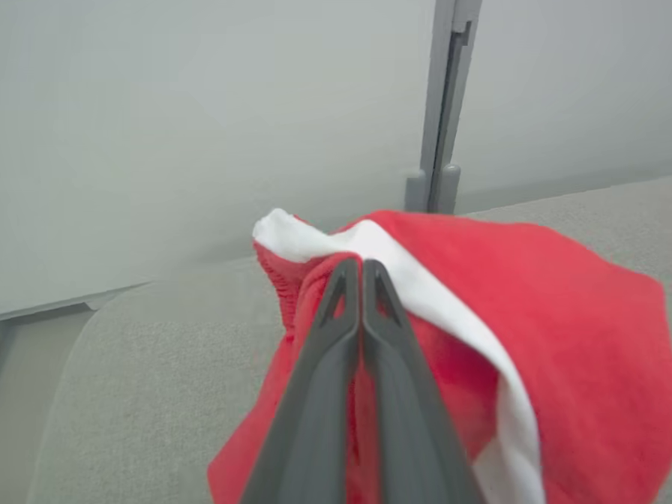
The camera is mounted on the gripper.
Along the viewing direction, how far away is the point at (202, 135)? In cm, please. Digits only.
59.7
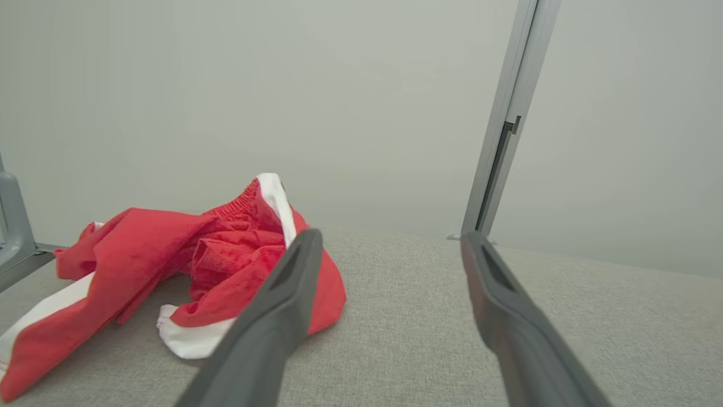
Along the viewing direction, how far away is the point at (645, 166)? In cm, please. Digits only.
67.5
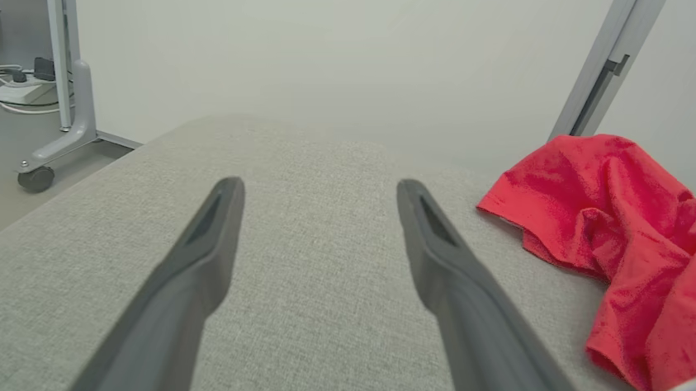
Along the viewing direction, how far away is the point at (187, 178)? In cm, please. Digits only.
36.2
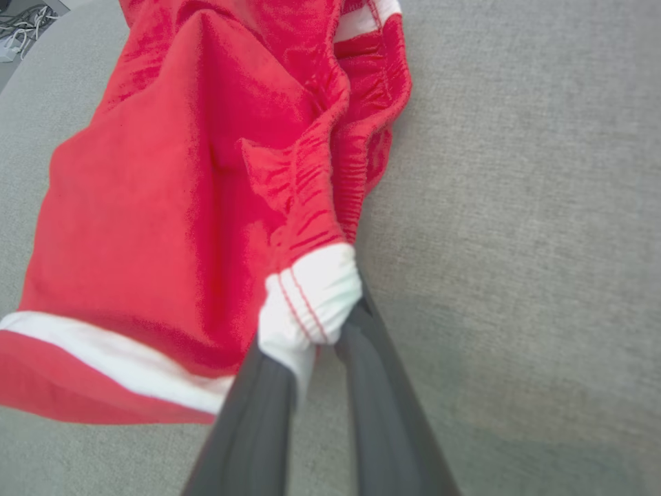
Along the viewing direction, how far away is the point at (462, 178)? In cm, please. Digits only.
15.6
